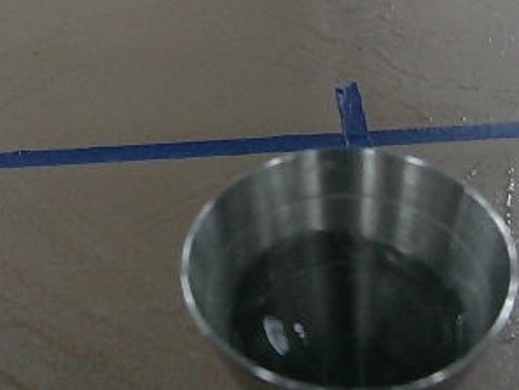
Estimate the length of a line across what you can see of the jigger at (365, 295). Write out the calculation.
Actual size ≈ 4.5 cm
Endpoints: (241, 382), (491, 209)
Size in pixels = √((491 - 241)² + (382 - 209)²) = 304 px
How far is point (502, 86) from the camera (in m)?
0.360
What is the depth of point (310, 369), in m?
0.139
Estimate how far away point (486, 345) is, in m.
0.115
